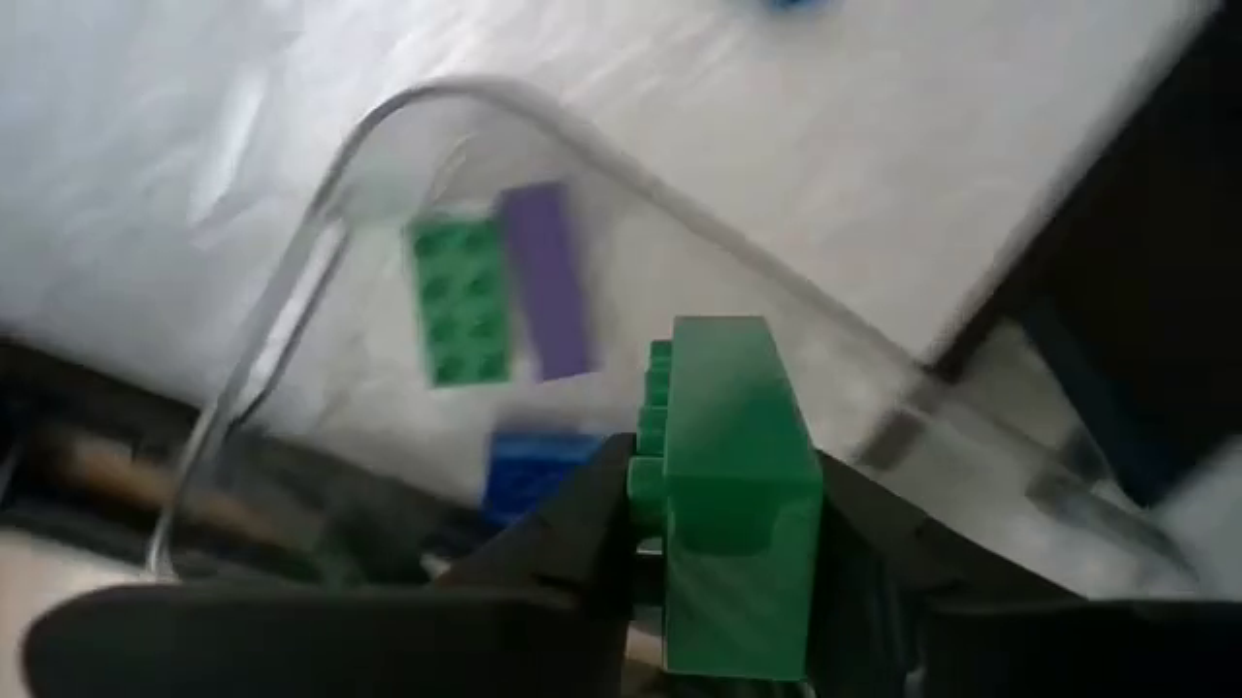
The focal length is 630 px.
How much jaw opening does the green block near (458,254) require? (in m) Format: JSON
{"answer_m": 0.031}
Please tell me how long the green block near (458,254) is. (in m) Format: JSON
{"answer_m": 0.061}
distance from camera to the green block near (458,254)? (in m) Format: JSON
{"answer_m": 0.224}
